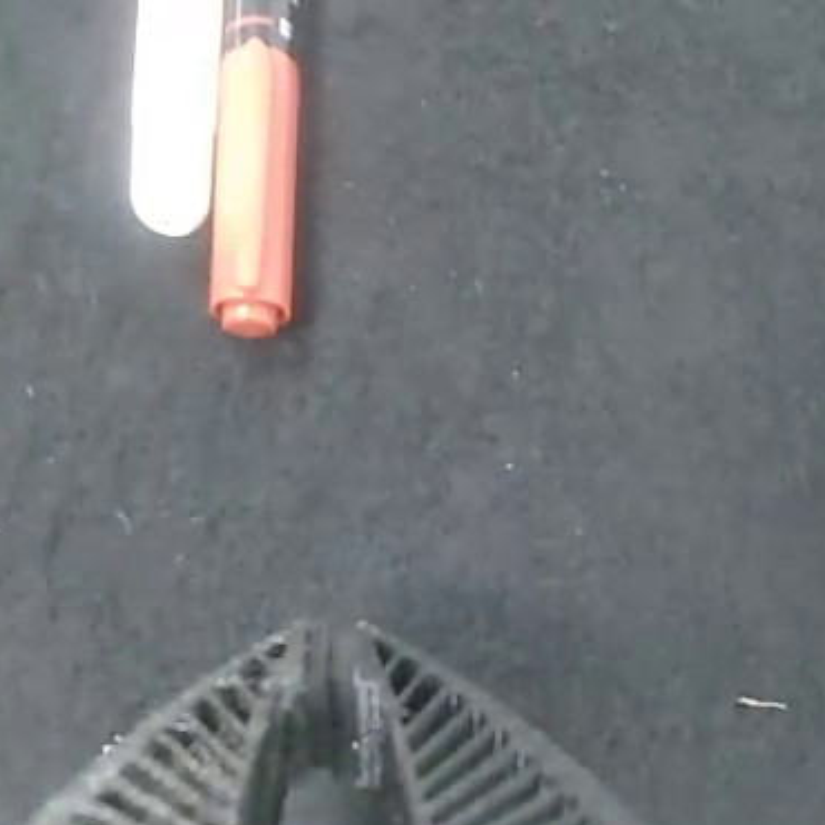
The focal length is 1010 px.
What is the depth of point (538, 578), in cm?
15.1
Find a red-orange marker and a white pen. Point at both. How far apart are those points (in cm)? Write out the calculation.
Red-orange marker: pixel (253, 192), depth ~ 14.7 cm
White pen: pixel (172, 132), depth ~ 15.2 cm
Offset in the image plane ~ 1.6 cm
Depth offset = 15.2 - 14.7 = 0.5 cm
Straight-line distance = sqrt(offset in the image plane**2 + depth offset**2) = sqrt(1.6**2 + 0.5**2) = 1.7 cm
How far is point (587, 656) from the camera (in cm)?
15.0
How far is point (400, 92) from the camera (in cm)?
16.0
